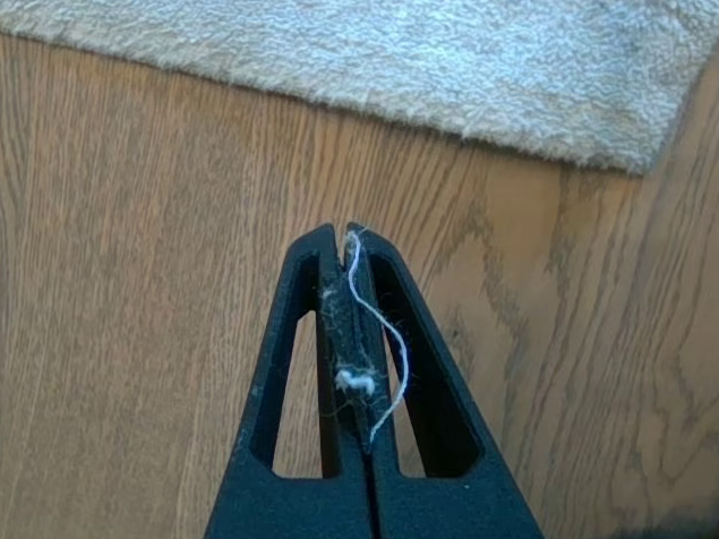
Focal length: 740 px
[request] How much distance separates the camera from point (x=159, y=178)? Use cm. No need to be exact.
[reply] 44
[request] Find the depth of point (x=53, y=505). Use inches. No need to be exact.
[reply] 21
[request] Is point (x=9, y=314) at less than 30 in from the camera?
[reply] yep
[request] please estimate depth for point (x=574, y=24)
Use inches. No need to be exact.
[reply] 15
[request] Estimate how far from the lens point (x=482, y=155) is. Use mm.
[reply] 444
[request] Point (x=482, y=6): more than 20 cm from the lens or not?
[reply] yep
